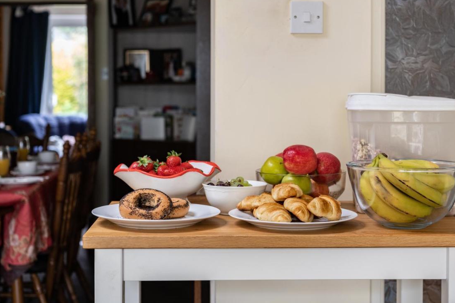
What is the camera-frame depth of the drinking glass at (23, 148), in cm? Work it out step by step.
Edge pixels: (24, 136), (23, 160)
Physical size across the line of sight ~ 13.9 cm
Apparent size = sqrt((24 - 23)**2 + (160 - 136)**2) = 24 px
Focal length ~ 560 px
Distance from the camera = focal length * physical size / apparent size = 560 * 13.9 / 24 = 324.3 cm
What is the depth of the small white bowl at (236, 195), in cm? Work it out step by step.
Edge pixels: (203, 189), (267, 184)
Physical size across the line of sight ~ 13.7 cm
Apparent size = sqrt((267 - 203)**2 + (189 - 184)**2) = 64 px
Distance from the camera = focal length * physical size / apparent size = 560 * 13.7 / 64 = 119.9 cm
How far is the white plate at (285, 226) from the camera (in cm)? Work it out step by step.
Edge pixels: (229, 215), (358, 215)
Physical size across the line of sight ~ 24.4 cm
Apparent size = 358 - 229 = 129 px
Distance from the camera = focal length * physical size / apparent size = 560 * 24.4 / 129 = 105.9 cm
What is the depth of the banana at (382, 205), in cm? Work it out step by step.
Edge pixels: (361, 174), (412, 221)
Physical size across the line of sight ~ 13.3 cm
Apparent size = sqrt((412 - 361)**2 + (221 - 174)**2) = 69 px
Distance from the camera = focal length * physical size / apparent size = 560 * 13.3 / 69 = 107.9 cm
